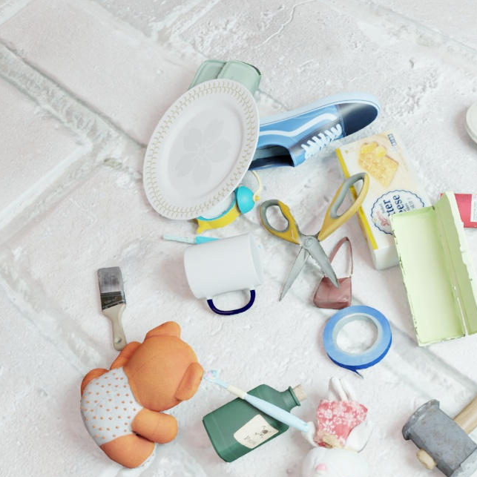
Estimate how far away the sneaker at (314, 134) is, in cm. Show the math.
Edges: (255, 150), (380, 109)
Actual span parallel to the image plane ≈ 20.9 cm
Apparent span = sqrt((380 - 255)^2 + (150 - 109)^2) = 132 px
Focal length ≈ 680 px
Distance = focal length * actual span / apparent span = 680 * 20.9 / 132 = 107.7 cm
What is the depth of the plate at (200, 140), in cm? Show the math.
Edges: (235, 82), (167, 218)
Actual span parallel to the image plane ≈ 24.3 cm
Apparent span = sqrt((235 - 167)^2 + (218 - 82)^2) = 152 px
Distance = focal length * actual span / apparent span = 680 * 24.3 / 152 = 108.7 cm
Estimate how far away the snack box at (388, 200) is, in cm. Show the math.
Edges: (355, 141), (397, 264)
Actual span parallel to the image plane ≈ 19.6 cm
Apparent span = sqrt((397 - 355)^2 + (264 - 141)^2) = 130 px
Distance = focal length * actual span / apparent span = 680 * 19.6 / 130 = 102.5 cm
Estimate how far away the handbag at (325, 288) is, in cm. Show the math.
Edges: (342, 237), (337, 309)
Actual span parallel to the image plane ≈ 10.6 cm
Apparent span = sqrt((342 - 337)^2 + (309 - 237)^2) = 72 px
Distance = focal length * actual span / apparent span = 680 * 10.6 / 72 = 100.1 cm
